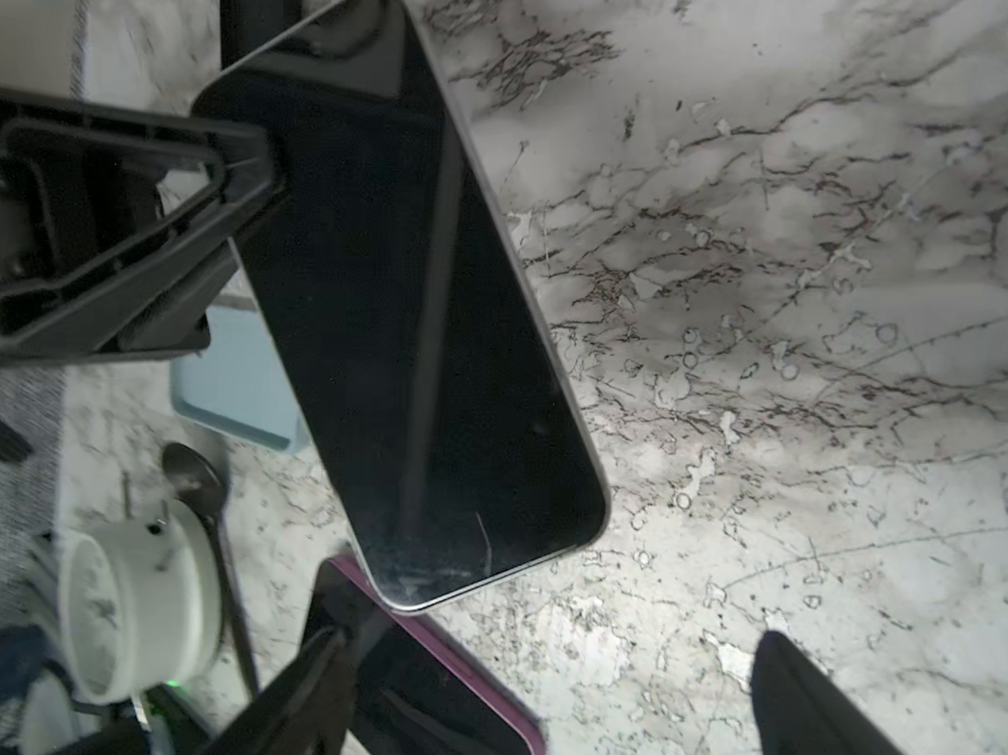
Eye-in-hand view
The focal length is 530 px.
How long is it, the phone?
14.6 cm.
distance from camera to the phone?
14.0 cm.
